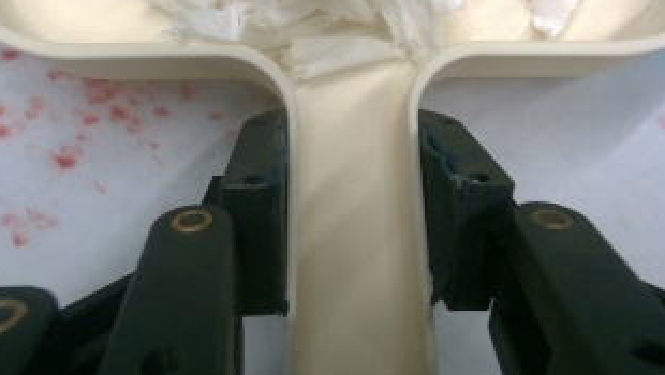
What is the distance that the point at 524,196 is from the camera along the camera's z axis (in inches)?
4.49

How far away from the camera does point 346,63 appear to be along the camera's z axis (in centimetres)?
9.5

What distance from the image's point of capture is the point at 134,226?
0.109 m

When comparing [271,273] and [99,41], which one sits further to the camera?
[99,41]

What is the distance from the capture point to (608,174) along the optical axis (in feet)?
0.380

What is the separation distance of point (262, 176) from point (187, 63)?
31mm

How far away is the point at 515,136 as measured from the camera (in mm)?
116

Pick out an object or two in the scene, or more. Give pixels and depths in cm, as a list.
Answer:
- cream plastic dustpan (357,245): 9.0 cm

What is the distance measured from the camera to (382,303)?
0.088 meters

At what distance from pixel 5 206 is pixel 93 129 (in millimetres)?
27

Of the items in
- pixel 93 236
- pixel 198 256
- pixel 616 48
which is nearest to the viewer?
pixel 198 256

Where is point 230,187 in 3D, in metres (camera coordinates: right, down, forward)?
(-0.016, 0.000, 0.071)

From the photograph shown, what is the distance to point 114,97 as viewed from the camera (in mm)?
112

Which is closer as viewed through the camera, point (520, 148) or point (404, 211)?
point (404, 211)

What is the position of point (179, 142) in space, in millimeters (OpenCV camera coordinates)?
(-37, -11, 111)

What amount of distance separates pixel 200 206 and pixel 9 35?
4.9 cm

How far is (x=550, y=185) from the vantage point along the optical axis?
0.115m
